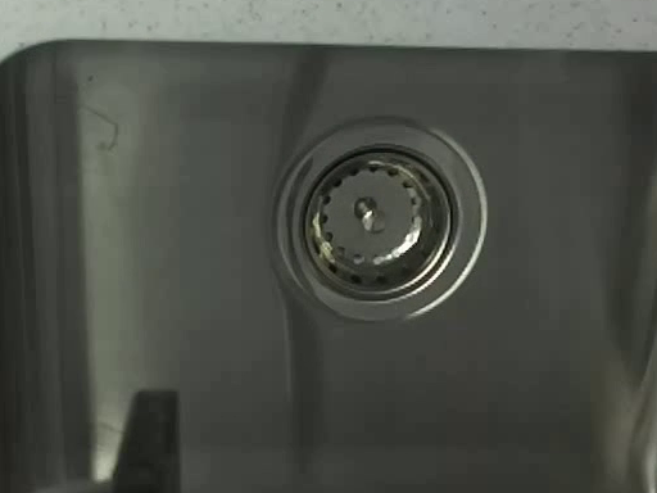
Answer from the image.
> Determine the physical width of the drain at 380,224. Give it in inches. Just the number.
4.5
